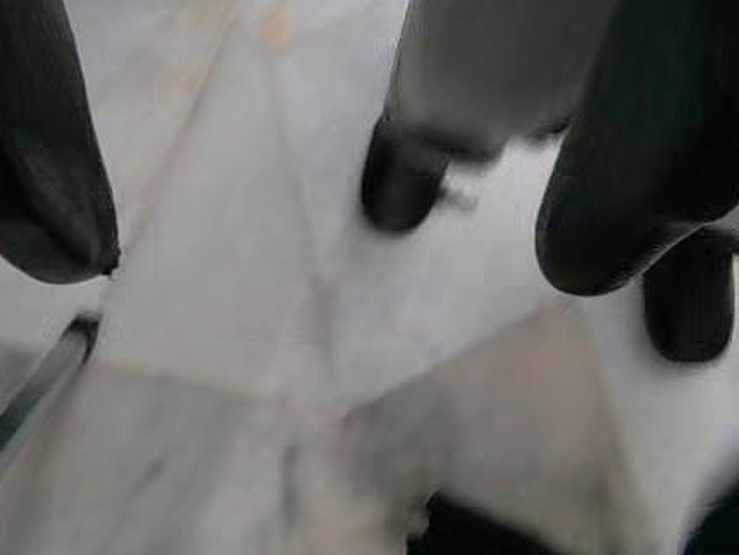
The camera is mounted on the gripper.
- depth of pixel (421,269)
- about 24.9 inches
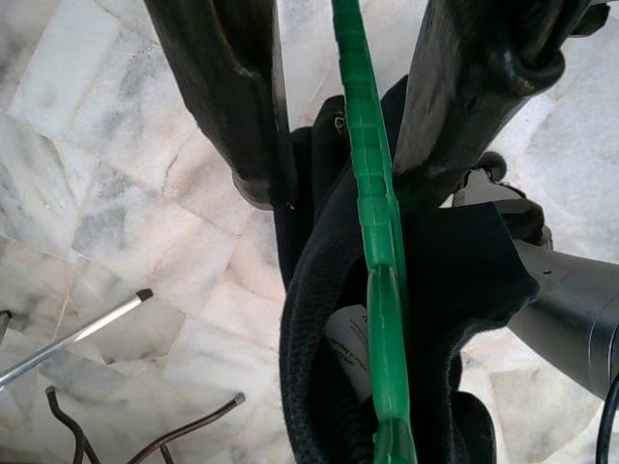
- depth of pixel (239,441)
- about 46.2 inches
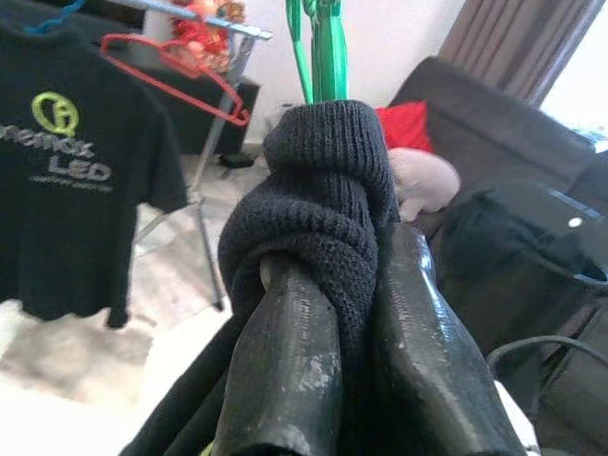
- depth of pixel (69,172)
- about 29.6 inches
